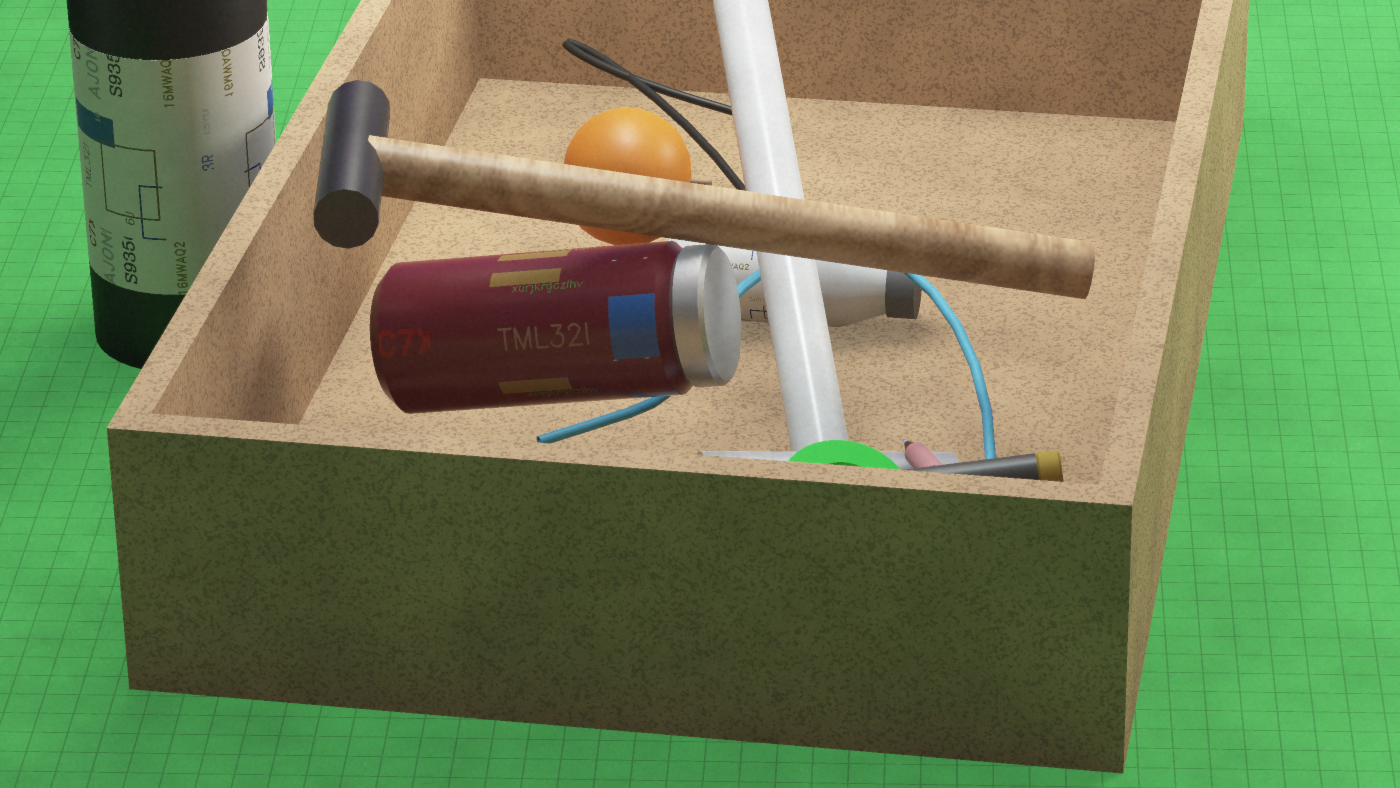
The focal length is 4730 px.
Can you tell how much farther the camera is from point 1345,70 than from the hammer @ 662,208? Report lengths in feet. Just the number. 1.4
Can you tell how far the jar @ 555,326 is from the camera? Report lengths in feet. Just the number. 6.5
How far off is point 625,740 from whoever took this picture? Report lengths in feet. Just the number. 6.1
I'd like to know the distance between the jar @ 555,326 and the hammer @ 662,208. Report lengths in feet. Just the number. 0.2
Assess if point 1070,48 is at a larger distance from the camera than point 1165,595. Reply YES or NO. YES.
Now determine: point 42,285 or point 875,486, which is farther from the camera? point 42,285
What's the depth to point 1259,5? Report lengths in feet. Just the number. 8.1
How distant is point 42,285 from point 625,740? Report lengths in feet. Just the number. 1.6
